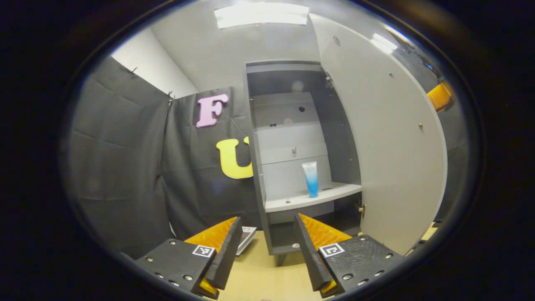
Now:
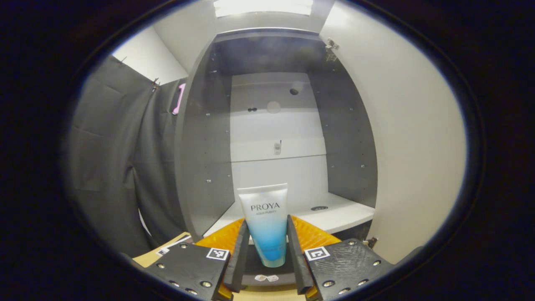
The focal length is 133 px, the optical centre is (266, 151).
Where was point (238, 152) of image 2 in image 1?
[266, 157]
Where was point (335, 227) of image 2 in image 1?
[337, 194]
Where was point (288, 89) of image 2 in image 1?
[297, 107]
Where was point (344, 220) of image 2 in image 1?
[343, 191]
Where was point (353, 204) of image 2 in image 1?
[348, 185]
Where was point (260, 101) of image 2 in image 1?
[278, 118]
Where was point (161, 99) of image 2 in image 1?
[181, 112]
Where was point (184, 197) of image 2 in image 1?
[258, 183]
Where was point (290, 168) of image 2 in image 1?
[304, 165]
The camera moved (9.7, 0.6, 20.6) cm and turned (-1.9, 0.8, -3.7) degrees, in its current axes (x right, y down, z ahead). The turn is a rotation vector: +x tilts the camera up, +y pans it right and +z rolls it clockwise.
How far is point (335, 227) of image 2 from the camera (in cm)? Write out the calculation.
In image 1: (337, 194)
Lens distortion: too large to triangulate
Estimated depth ≈ 18.4 cm
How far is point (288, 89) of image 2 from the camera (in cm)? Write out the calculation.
In image 1: (297, 107)
Lens distortion: too large to triangulate
Estimated depth ≈ 54.3 cm
